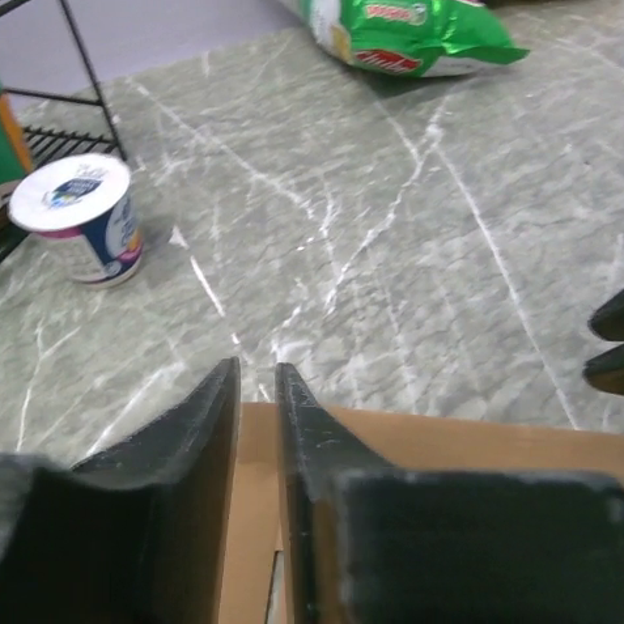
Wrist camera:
<question>Lateral offset, tool tip to the yogurt cup? (Unit: cm)</question>
<answer>left: 11 centimeters</answer>
<question>Should the hand be moved left or right to match up with the green chip bag near x=404, y=35?</question>
<answer>right</answer>
<question>how far do I still have to push forward to be even with the yogurt cup
(Unit: cm)</question>
<answer>roughly 16 centimeters</answer>
<question>Tell me how far into the scene the green chip bag near x=404, y=35 sits, measured from the camera. (Unit: cm)</question>
<answer>roughly 41 centimeters</answer>
